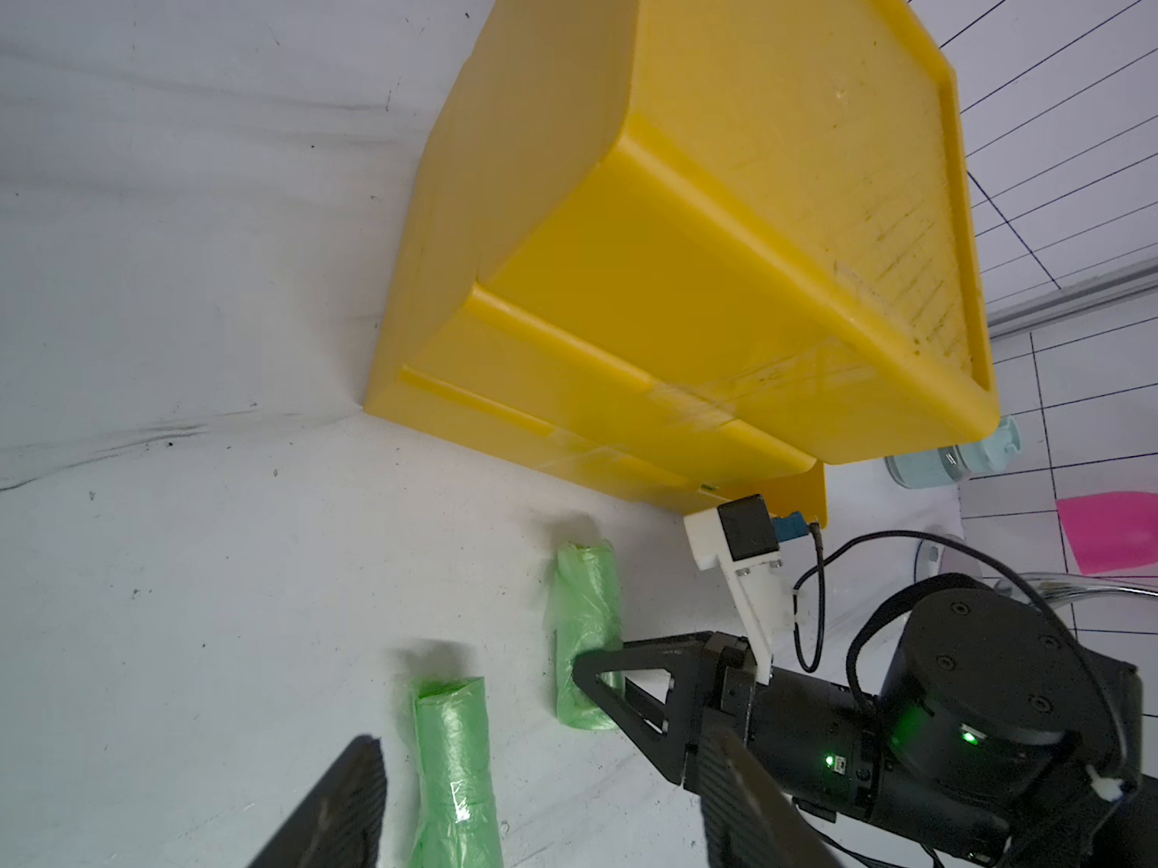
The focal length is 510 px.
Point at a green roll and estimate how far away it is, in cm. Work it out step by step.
Location: (584, 605)
Endpoints: (555, 637), (621, 634)
Apparent size = √((621 − 555)² + (637 − 634)²) = 66 px
Real size ≈ 4.1 cm
Depth = focal length × real size ÷ apparent size = 510 × 4.1 ÷ 66 = 31.7 cm
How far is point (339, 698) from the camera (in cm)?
26.3
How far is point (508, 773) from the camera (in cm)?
30.5
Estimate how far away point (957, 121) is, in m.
0.249
